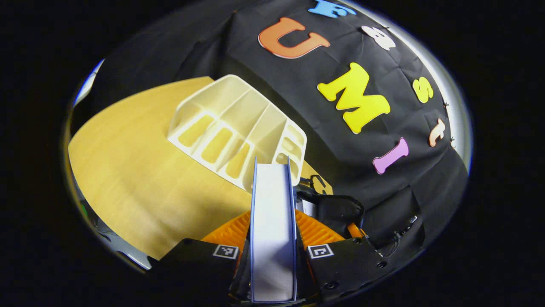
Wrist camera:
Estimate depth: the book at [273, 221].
4.0 in.
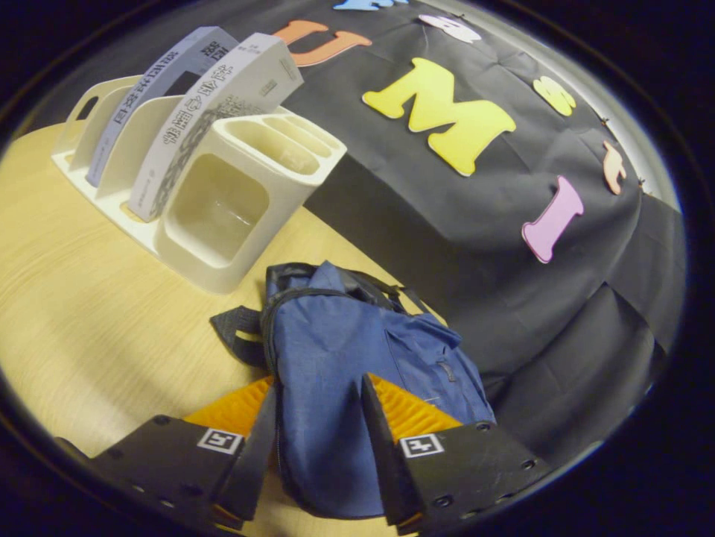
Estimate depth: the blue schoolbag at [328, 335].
7.3 in.
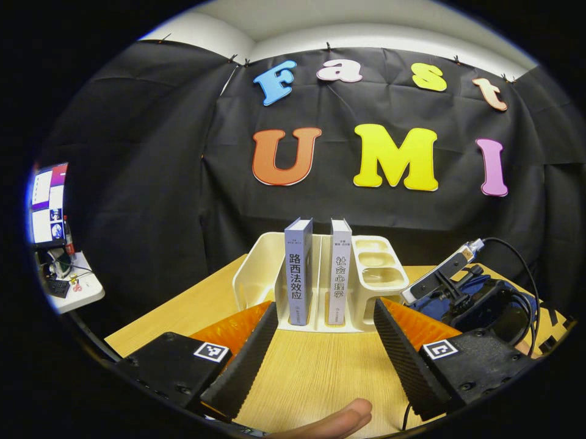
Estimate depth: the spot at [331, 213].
27.8 in.
